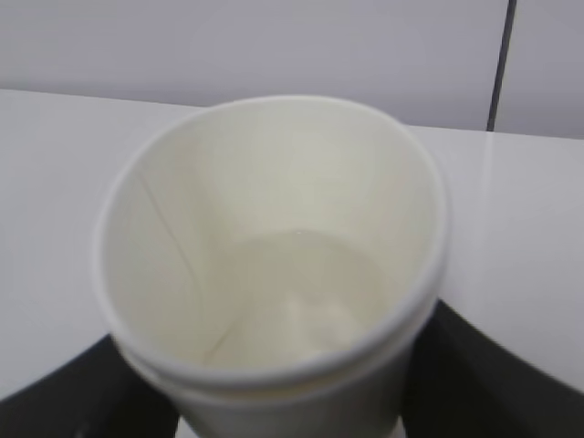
**Question:** I'm trying to figure out if pixel (161, 89) or pixel (570, 81) is closer to the camera. Which?
**Answer:** Pixel (570, 81).

**Question:** How much distance separates the camera from pixel (43, 102)?
**Answer:** 357 millimeters from the camera.

**Question:** Give the depth of pixel (380, 67) relative to the camera.
**Answer:** Looks like 270 millimeters.

